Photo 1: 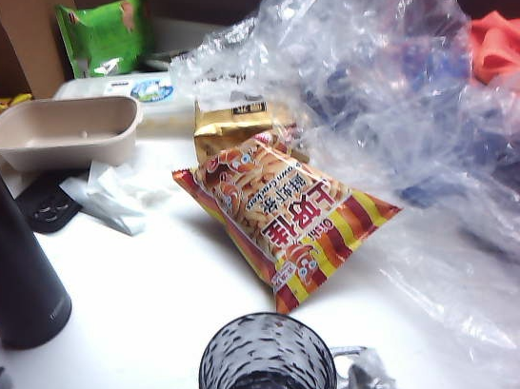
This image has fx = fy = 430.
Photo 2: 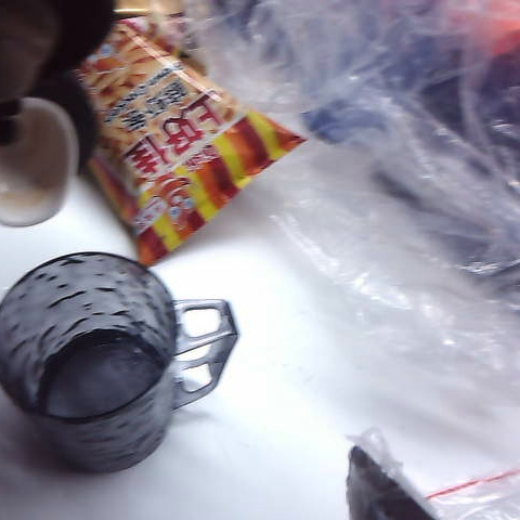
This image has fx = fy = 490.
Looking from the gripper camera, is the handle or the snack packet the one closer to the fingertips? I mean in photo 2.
The handle.
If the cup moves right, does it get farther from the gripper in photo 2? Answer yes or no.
No.
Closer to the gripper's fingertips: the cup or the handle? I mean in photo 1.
The handle.
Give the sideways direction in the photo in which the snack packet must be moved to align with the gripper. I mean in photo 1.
Left.
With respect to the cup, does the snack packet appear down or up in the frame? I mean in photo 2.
Up.
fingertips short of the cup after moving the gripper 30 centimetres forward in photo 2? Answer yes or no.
No.
